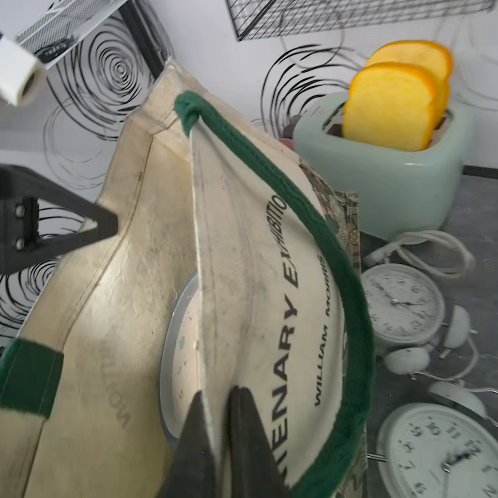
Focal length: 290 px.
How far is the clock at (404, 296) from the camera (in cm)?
36.0
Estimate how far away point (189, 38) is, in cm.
68.8
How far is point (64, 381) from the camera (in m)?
0.226
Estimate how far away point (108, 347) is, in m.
0.257
